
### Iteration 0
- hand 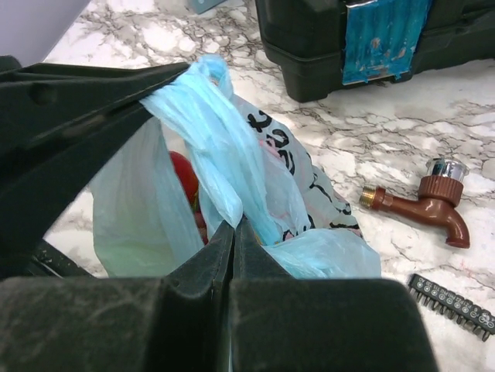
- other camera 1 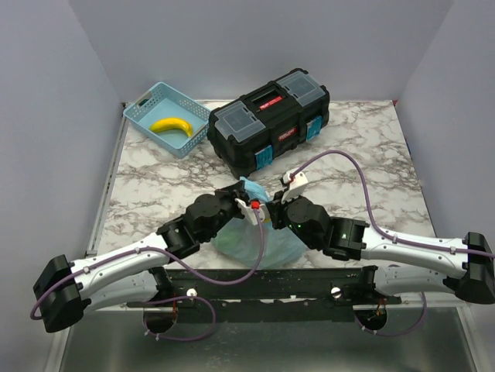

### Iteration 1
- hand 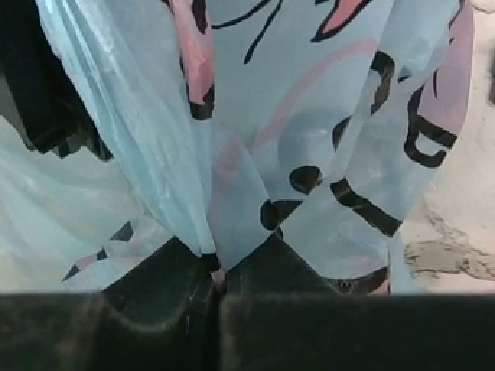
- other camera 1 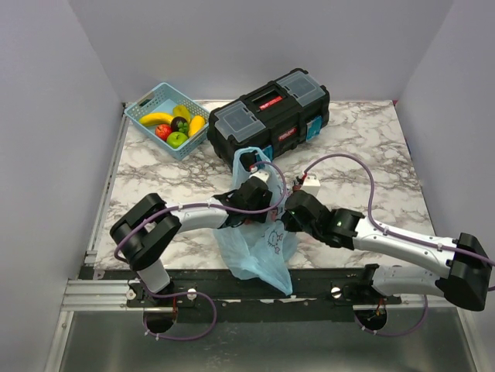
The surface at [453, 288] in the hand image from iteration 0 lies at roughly 290 millimeters from the camera.
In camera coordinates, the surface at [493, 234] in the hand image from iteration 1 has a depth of 228 millimeters.
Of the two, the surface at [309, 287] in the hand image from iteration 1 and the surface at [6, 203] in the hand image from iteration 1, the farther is the surface at [6, 203] in the hand image from iteration 1.
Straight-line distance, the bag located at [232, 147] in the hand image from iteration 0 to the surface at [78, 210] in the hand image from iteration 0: 359 millimeters.
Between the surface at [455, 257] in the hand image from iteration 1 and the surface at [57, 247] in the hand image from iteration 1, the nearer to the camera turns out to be the surface at [455, 257] in the hand image from iteration 1.
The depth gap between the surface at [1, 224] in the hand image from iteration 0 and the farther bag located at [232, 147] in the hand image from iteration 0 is 50 millimeters.
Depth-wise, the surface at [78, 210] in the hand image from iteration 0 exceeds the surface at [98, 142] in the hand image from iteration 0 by 287 millimeters.
